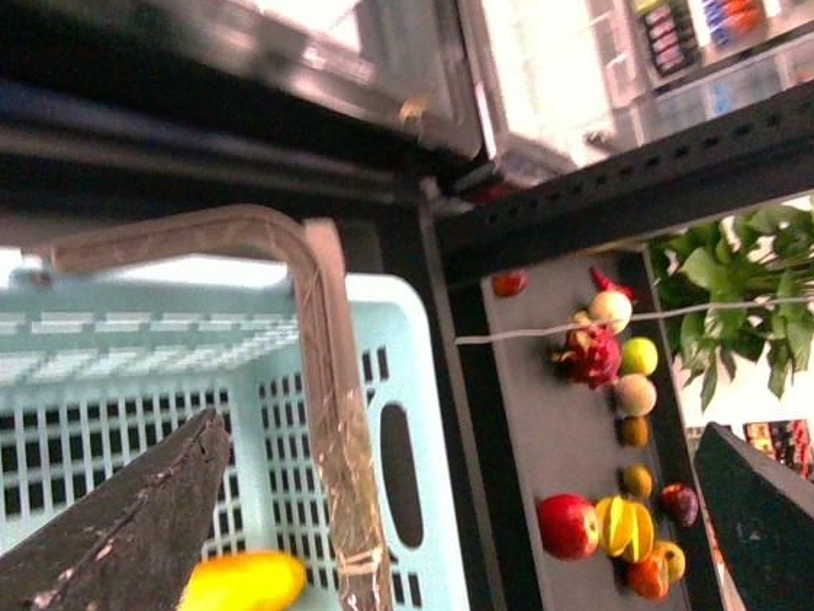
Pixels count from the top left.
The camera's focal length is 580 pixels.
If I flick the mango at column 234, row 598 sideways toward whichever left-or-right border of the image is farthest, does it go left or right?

Right.

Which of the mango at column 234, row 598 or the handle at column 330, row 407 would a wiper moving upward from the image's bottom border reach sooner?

The mango.

